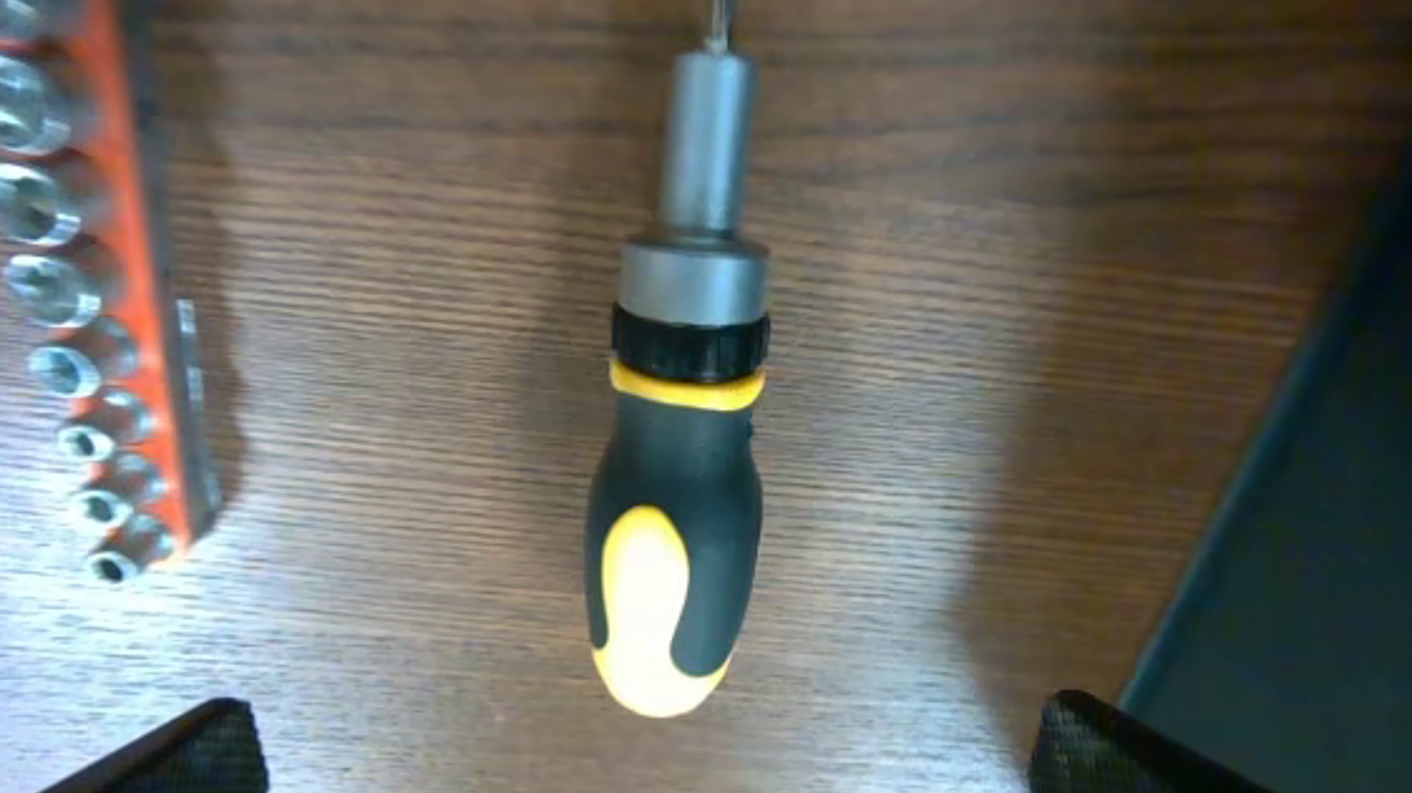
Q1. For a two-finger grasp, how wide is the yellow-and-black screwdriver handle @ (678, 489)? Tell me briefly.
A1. The yellow-and-black screwdriver handle @ (678, 489) measures 27 millimeters across.

